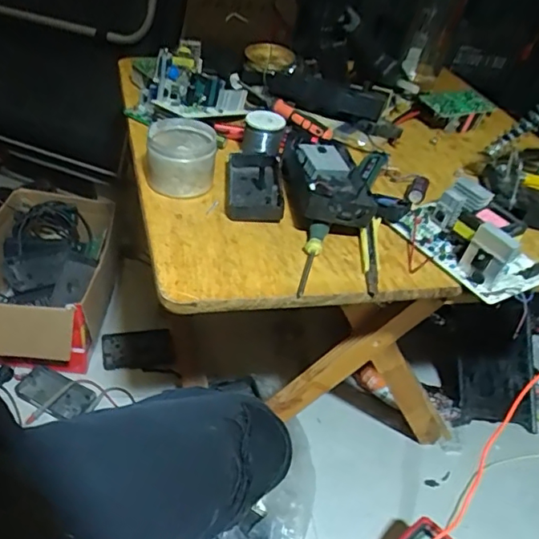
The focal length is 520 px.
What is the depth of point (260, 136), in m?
0.677
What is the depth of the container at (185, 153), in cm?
63.9
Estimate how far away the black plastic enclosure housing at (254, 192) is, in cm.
65.1
